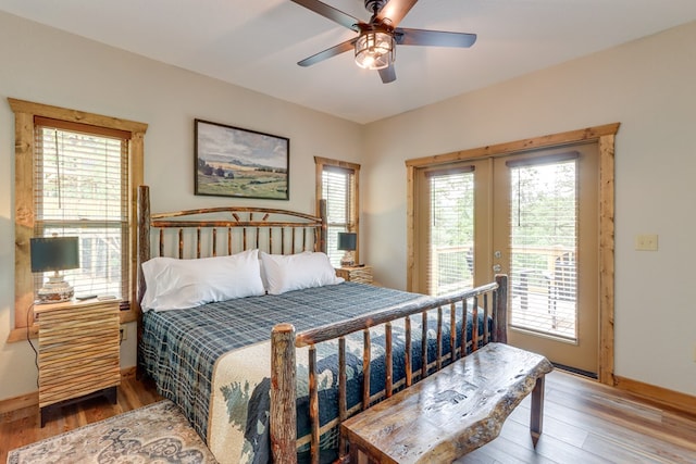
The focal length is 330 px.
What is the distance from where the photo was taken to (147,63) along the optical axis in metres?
2.88

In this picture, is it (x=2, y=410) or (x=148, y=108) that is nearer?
(x=2, y=410)

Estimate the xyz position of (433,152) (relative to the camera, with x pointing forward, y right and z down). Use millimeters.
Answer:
(3906, 1014, -943)

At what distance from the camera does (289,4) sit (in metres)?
2.19

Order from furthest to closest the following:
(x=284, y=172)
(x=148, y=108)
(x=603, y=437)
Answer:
1. (x=284, y=172)
2. (x=148, y=108)
3. (x=603, y=437)

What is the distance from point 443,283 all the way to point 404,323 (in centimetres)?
195

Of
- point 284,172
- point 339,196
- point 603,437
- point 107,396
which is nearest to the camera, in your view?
point 603,437

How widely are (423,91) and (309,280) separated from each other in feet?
7.76

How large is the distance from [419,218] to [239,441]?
3.27m

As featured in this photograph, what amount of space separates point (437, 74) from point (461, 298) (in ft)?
7.26

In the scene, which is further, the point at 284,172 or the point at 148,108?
the point at 284,172

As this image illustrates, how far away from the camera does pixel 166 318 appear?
2.32 m

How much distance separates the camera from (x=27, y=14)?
2.32 m

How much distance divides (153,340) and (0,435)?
0.94 m

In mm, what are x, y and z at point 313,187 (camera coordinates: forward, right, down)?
(4145, -432, -562)

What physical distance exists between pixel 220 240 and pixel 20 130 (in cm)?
165

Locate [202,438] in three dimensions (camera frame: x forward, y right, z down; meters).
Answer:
(1.79, -0.79, 1.12)

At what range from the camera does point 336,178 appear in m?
4.48

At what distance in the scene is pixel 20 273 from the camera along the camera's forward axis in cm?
234

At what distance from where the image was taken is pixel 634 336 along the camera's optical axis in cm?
261

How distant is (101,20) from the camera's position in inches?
93.4

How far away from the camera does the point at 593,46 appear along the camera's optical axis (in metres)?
2.68
